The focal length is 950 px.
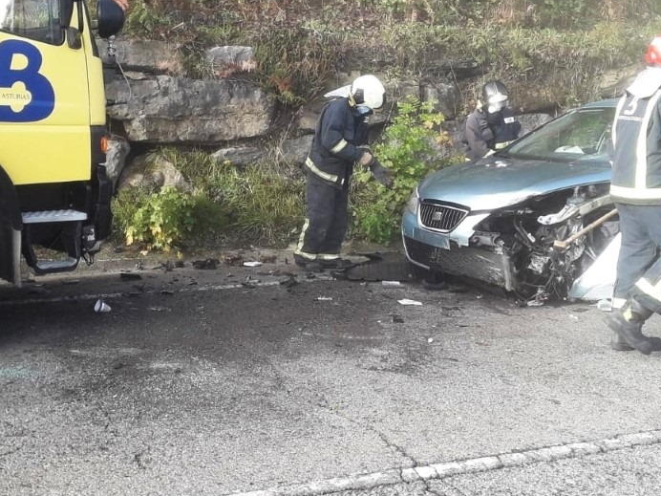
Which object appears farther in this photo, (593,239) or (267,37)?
(267,37)

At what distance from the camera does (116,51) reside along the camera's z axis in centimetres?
955

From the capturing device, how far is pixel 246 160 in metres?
10.2

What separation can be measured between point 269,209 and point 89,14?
4.16 meters

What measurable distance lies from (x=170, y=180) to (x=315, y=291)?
253cm

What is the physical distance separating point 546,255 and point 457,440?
307cm

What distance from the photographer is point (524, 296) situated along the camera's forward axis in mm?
7517

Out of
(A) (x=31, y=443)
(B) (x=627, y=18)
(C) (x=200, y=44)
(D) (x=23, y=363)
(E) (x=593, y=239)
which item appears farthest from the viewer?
(B) (x=627, y=18)

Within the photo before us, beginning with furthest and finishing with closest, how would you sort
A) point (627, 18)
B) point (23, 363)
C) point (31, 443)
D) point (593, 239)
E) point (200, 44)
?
1. point (627, 18)
2. point (200, 44)
3. point (593, 239)
4. point (23, 363)
5. point (31, 443)

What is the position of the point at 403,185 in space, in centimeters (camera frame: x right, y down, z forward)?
(74, -63, 972)

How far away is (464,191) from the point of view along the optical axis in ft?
24.5

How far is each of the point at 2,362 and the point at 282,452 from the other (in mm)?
2047

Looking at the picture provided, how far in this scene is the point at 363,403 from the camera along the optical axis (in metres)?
5.00

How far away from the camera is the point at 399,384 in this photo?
536 cm

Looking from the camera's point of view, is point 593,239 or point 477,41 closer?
point 593,239

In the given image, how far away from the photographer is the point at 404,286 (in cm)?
813

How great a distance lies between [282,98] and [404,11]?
120 inches

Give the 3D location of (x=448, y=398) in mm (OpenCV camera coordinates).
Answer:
(628, 804, 5166)

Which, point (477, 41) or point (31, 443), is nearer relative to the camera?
point (31, 443)

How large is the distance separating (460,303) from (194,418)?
3.37 metres

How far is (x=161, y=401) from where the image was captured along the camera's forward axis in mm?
4873

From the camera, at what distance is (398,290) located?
313 inches

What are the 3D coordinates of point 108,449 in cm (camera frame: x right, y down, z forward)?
(-99, 90, 420)
